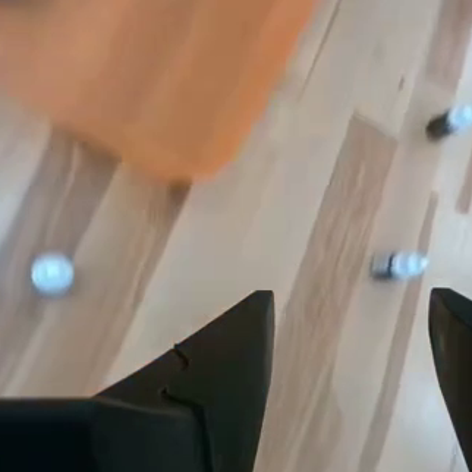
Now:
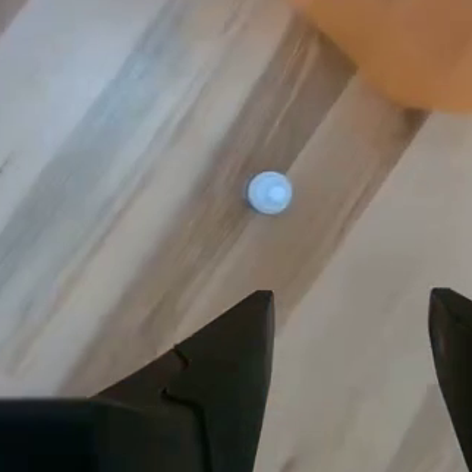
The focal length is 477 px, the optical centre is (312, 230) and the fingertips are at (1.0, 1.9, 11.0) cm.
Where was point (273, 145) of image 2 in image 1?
[56, 237]
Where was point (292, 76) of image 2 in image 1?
[62, 177]
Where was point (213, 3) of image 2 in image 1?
out of view
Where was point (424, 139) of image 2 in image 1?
[192, 206]
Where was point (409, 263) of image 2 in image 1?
[208, 306]
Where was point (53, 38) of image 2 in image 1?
out of view
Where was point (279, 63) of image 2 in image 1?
[48, 168]
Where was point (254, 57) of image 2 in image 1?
[22, 167]
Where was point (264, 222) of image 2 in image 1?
[61, 304]
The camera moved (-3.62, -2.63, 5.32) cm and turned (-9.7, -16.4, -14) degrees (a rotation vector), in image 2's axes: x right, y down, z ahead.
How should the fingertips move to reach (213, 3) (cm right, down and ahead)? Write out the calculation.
Same point in image 1: out of view, so can't triangulate
Depth by eye ≈ 21.7 cm
Right of the camera = (x - centre x) * depth / focal length = (213 - 312) * 21.7 / 477 = -4.5 cm
Down from the camera = (y - centre y) * depth / focal length = (3 - 230) * 21.7 / 477 = -10.3 cm
Offset = (right, down, depth) - fingertips = (-4.5, -10.3, 21.7) - (1.0, 1.9, 11.0) = (-5.5, -12.2, 10.7) cm
Between the fingers? no
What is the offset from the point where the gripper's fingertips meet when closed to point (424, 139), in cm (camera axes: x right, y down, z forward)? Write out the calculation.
Same point in image 1: (192, 206)
Lens distortion: small
With the camera's turn undone = (192, 206) rotated by (9.7, 16.4, 14) degrees = (348, 114)
Parallax in x = 348 - 424 = -76 px
Pixels from centre = 348 - 312 = 36 px
Depth = (focal length * move right - pixels from centre * move ahead) / parallax = (477 * (-3.62) - 36 * 5.32) / (-76) = (-1726.74 - 191.52) / (-76) = -1918.26 / (-76) = 25.2 cm
Right of the camera = (x - centre x) * depth / focal length = (424 - 312) * 25.2 / 477 = 5.9 cm
Down from the camera = (y - centre y) * depth / focal length = (139 - 230) * 25.2 / 477 = -4.8 cm
Offset = (right, down, depth) - fingertips = (5.9, -4.8, 25.2) - (1.0, 1.9, 11.0) = (4.9, -6.7, 14.2) cm
Between the fingers? no
